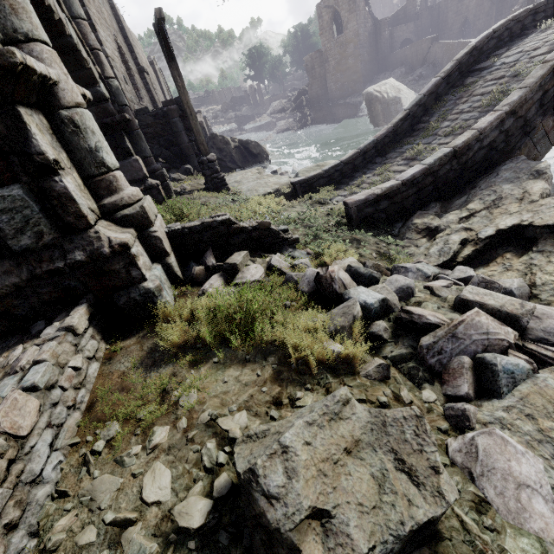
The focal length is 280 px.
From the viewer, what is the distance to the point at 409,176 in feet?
21.1

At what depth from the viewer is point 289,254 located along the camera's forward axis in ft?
16.1

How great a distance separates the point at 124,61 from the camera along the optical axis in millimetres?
15773

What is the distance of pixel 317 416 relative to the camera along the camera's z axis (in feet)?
5.68

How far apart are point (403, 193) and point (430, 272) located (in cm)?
303

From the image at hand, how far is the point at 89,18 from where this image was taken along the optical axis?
9.90 metres

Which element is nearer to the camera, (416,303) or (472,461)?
(472,461)

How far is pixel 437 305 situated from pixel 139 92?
20.4m

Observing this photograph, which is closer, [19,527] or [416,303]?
[19,527]

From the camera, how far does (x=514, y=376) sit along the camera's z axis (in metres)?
2.37

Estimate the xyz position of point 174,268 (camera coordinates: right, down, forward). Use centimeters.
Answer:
(-152, -12, 412)

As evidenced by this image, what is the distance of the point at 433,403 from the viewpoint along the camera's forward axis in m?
2.47

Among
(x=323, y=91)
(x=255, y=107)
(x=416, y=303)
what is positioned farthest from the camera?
(x=255, y=107)

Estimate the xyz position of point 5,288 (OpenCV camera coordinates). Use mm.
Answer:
(-2893, 125, 2953)

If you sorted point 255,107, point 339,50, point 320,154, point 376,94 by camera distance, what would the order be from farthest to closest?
point 255,107, point 339,50, point 376,94, point 320,154

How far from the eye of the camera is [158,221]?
419 centimetres

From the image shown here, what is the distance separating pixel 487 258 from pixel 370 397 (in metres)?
3.94

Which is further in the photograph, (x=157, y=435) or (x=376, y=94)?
(x=376, y=94)

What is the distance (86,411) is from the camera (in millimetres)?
2484

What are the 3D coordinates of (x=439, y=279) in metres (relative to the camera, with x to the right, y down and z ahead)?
(2.39, 0.03, 4.07)

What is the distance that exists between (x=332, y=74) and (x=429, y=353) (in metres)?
48.5

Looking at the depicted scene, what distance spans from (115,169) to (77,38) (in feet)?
17.3

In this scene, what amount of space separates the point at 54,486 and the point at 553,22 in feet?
50.8
